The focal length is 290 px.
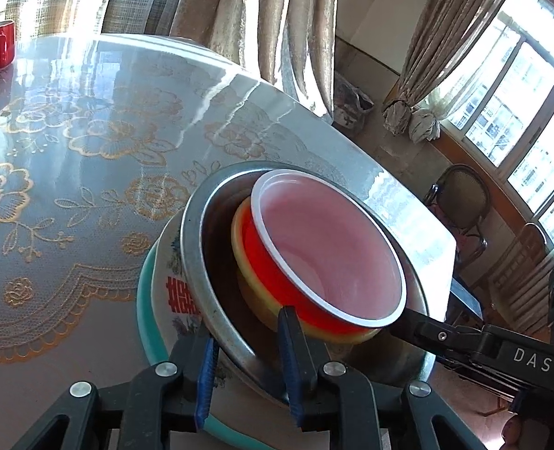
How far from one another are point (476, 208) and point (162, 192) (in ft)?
7.094

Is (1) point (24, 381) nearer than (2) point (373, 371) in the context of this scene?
Yes

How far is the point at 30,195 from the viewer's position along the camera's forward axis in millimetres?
160

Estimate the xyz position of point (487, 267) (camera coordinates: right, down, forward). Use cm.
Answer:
(164.2, 29.8, 174.1)

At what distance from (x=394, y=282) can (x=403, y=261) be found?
5.1 cm

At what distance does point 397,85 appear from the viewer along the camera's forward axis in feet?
5.910

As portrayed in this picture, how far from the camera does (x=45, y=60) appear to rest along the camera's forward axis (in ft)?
1.052

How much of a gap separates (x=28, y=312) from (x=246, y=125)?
36.6 centimetres

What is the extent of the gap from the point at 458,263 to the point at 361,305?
1835 millimetres

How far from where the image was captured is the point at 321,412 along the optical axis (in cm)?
6.5

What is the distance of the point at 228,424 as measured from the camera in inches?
4.22

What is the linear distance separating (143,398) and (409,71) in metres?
2.226

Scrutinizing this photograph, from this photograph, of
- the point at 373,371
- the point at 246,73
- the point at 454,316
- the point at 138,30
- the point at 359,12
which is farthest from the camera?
the point at 359,12

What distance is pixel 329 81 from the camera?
1.396 metres

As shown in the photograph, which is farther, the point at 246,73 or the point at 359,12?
the point at 359,12

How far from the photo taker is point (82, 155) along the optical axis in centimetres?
21.6

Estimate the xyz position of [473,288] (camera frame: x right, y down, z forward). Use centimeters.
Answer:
(155.3, 46.8, 179.6)

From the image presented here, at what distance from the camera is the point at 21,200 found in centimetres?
15.2

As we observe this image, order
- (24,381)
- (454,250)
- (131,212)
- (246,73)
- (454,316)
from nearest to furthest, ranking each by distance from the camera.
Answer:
(24,381)
(131,212)
(454,250)
(246,73)
(454,316)

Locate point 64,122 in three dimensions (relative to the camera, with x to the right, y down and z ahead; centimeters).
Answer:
(-23.0, -11.9, 23.5)

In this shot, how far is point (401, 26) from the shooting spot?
1.661m

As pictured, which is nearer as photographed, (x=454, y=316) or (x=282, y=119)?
(x=282, y=119)

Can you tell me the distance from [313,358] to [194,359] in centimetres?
3.9
